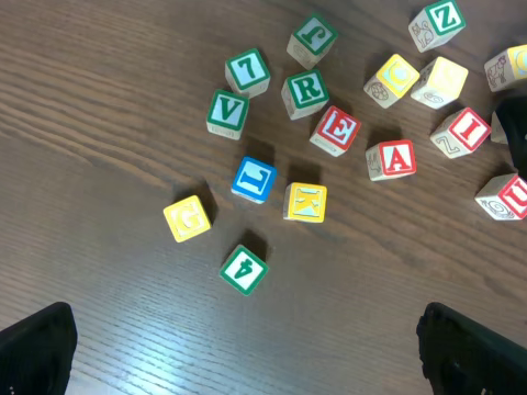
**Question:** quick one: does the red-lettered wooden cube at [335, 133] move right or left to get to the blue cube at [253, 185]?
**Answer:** Left

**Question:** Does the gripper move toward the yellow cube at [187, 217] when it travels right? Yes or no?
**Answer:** No

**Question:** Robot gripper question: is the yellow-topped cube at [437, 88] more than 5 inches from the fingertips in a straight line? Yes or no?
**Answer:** Yes

